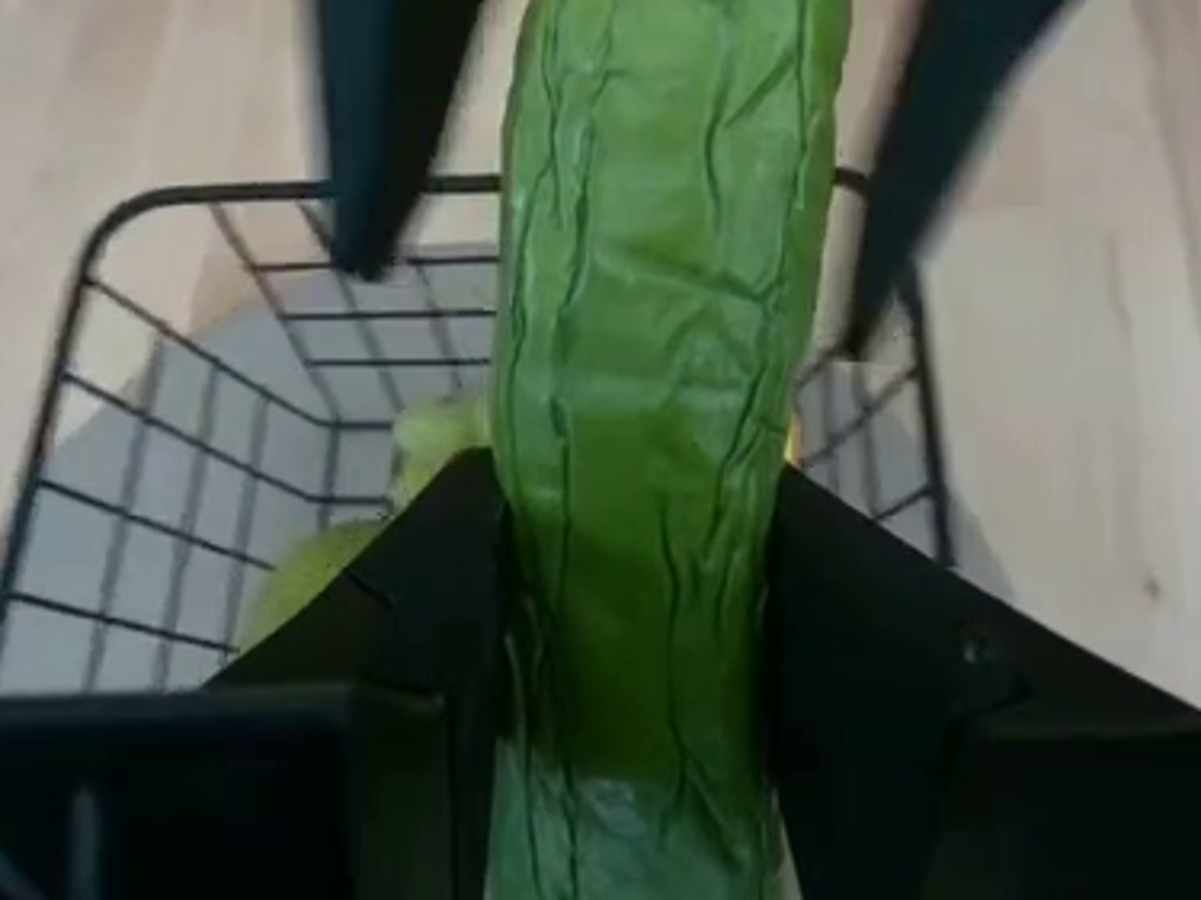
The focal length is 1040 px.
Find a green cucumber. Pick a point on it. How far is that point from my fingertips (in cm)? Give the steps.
Where the fingertips would meet: at (639, 513), depth: about 11.0 cm
Green cucumber: at (667, 229), depth: about 8.1 cm
Forward = object depth - fingertip depth = 8.1 - 11.0 = -2.9 cm
Right of the fingertips: about 0.0 cm
Down from the fingertips: about -2.7 cm
Total distance = sqrt(forward^2 + right^2 + down^2) = sqrt((-2.9)^2 + 0.0^2 + (-2.7)^2) = 4.0 cm
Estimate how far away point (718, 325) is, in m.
0.082
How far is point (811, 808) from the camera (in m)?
0.080
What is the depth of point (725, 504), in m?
0.083
